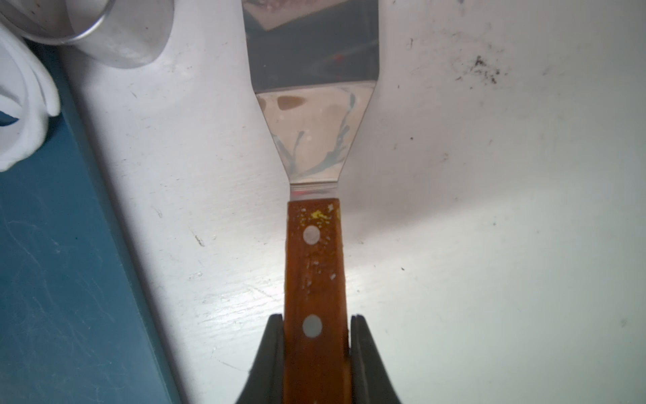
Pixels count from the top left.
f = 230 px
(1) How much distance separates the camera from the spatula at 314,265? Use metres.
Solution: 0.085 m
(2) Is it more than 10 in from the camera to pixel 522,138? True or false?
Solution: False
